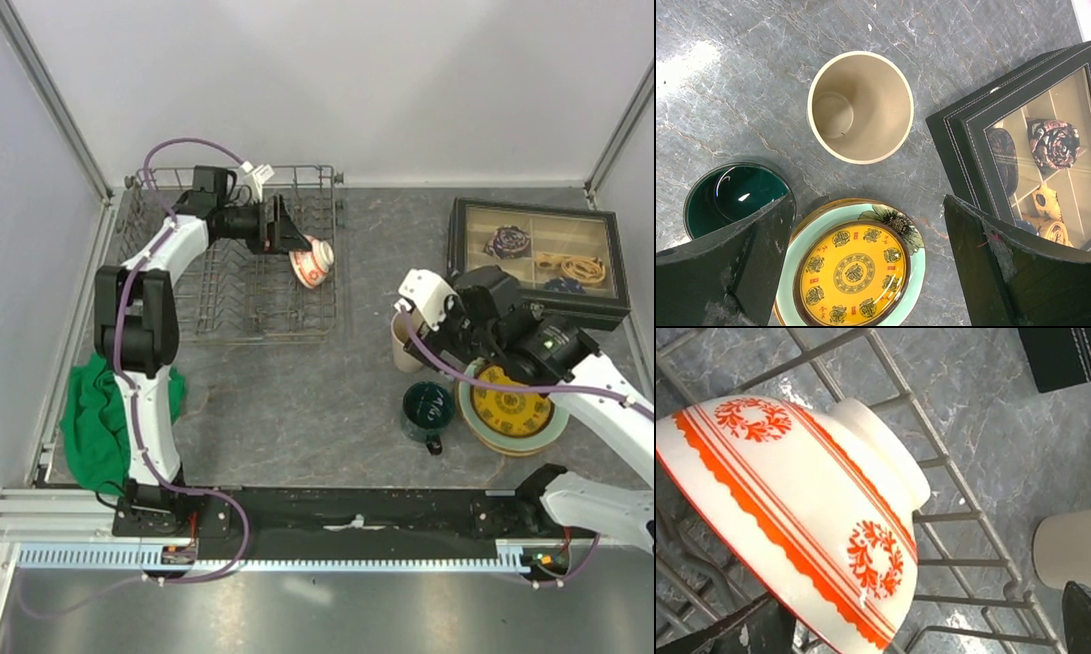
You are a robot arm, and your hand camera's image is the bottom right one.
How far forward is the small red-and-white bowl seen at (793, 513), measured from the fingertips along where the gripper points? I'd say 10 mm.
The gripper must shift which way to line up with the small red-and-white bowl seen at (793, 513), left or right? Easy: left.
